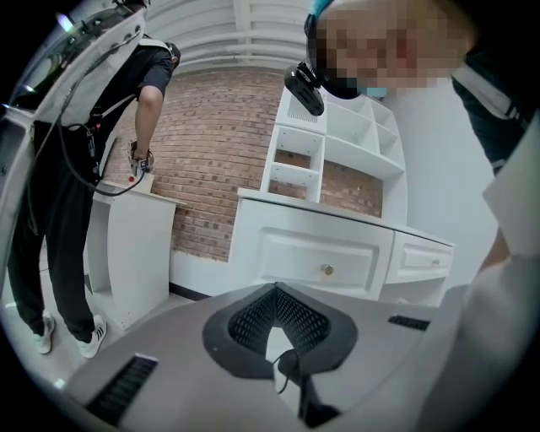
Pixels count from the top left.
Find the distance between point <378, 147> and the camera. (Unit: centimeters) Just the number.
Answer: 63.3
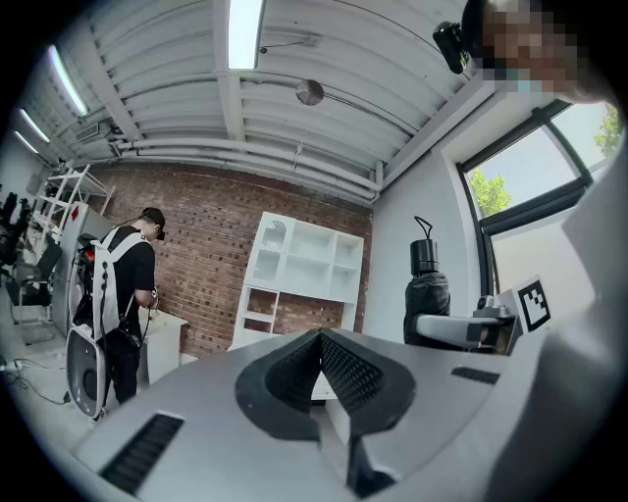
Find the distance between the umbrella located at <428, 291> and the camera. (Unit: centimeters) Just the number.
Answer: 15.1
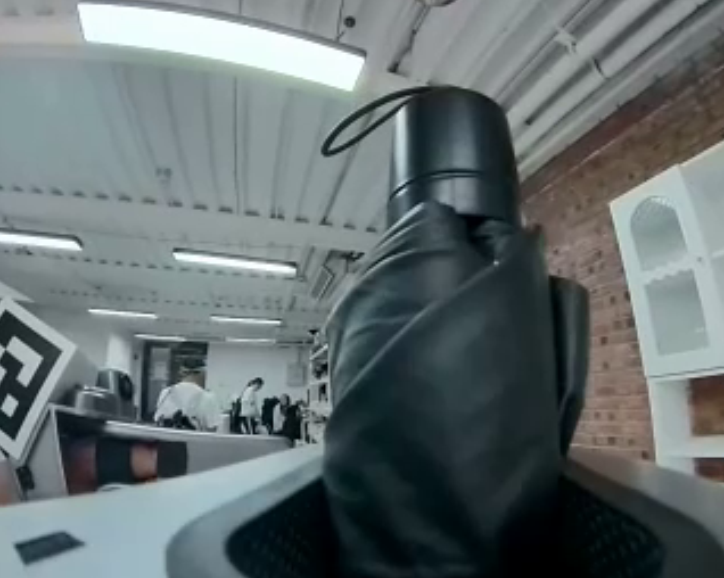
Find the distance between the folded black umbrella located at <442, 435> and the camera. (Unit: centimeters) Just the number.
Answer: 6.4
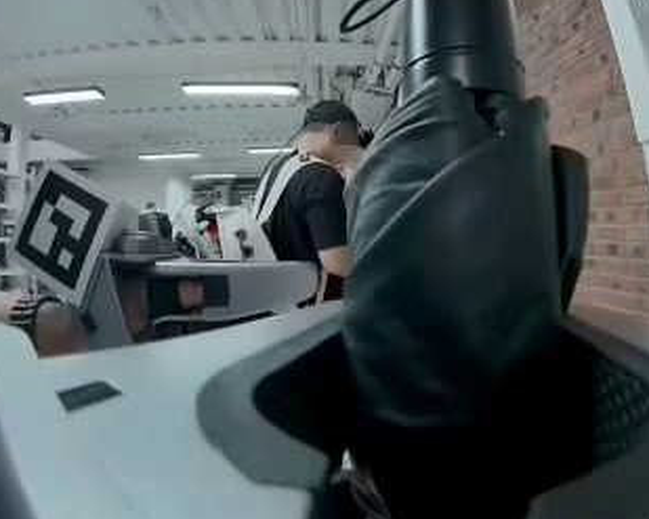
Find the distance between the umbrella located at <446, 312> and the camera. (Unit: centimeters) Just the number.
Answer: 7.3
